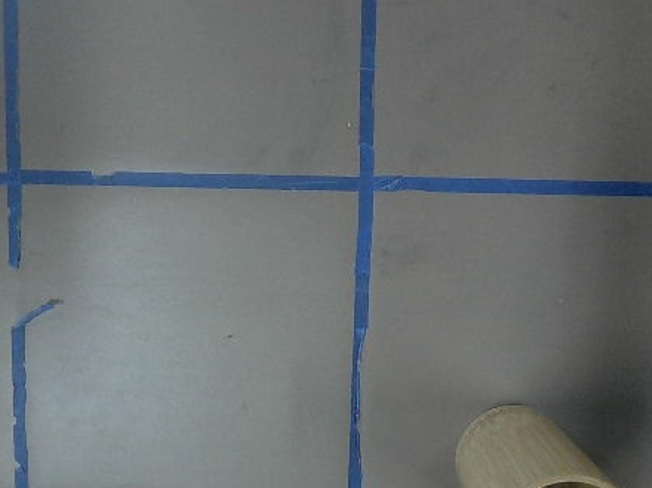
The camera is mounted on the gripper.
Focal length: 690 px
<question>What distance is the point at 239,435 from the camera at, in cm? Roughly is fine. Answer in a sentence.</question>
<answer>In camera coordinates, the point at 239,435 has a depth of 49 cm.</answer>
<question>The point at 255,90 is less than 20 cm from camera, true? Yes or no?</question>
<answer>No</answer>
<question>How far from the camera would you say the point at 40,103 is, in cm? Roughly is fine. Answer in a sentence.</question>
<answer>The range from the camera to the point at 40,103 is 48 cm.</answer>
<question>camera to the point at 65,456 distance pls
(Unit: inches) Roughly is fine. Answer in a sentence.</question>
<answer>Seen from the camera, the point at 65,456 lies at a depth of 20 in.</answer>
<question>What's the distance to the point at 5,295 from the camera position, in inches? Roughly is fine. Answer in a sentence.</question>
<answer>The point at 5,295 has a depth from the camera of 19 in.</answer>
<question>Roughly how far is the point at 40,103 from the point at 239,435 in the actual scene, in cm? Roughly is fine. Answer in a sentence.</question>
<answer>The real-world distance between the point at 40,103 and the point at 239,435 is approximately 27 cm.</answer>
